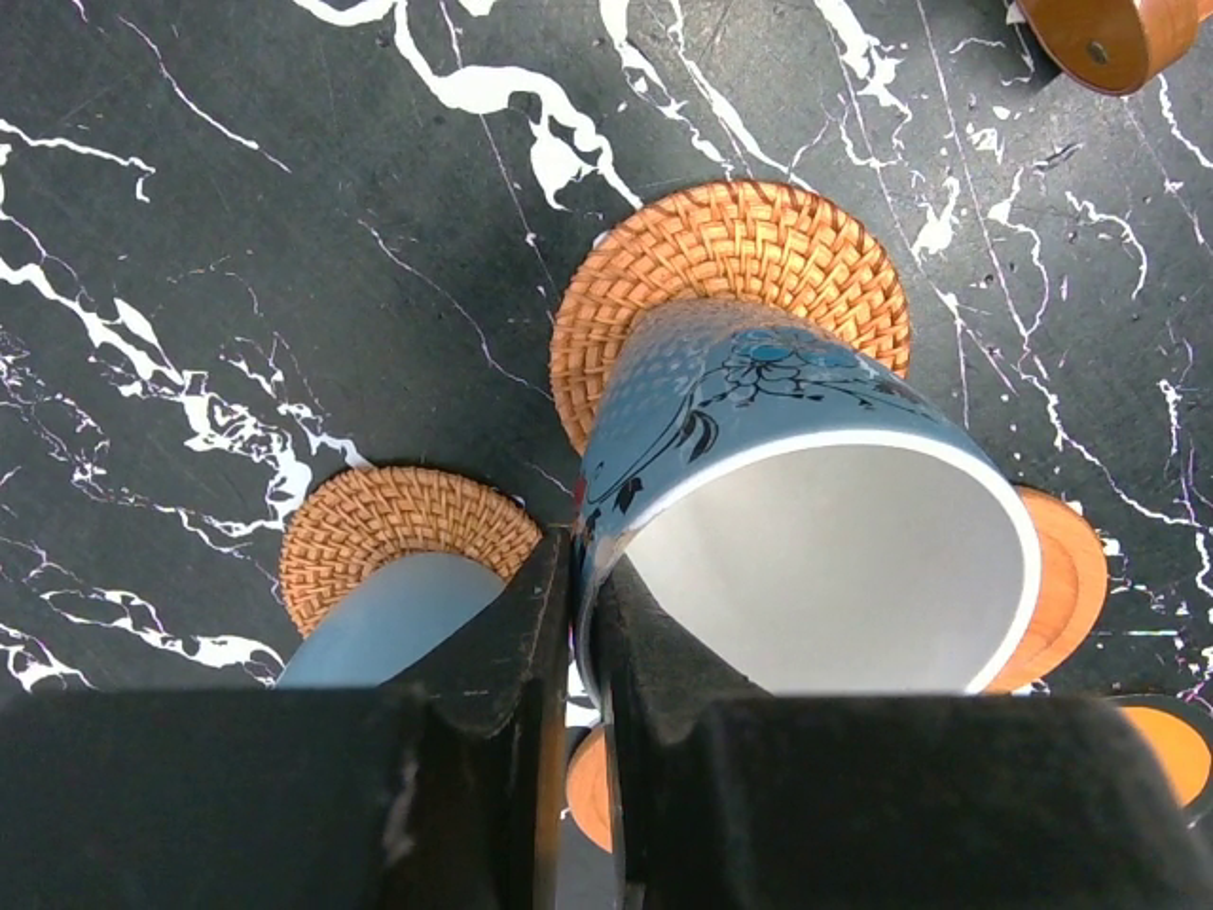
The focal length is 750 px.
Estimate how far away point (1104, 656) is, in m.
0.273
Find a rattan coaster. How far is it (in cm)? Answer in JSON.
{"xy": [376, 516], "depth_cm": 24.7}
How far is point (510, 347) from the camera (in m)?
0.228
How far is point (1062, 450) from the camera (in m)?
0.238
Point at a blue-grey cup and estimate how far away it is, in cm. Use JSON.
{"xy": [823, 529], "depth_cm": 18.0}
